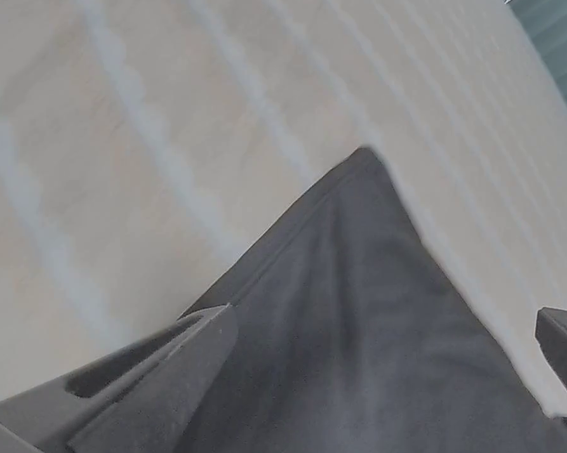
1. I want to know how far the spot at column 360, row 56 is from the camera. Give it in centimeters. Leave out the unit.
29.4
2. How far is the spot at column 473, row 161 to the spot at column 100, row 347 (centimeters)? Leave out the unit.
39.2
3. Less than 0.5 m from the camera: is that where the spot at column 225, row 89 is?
yep
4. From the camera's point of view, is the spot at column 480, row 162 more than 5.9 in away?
yep
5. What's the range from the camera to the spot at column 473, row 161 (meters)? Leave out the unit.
0.348
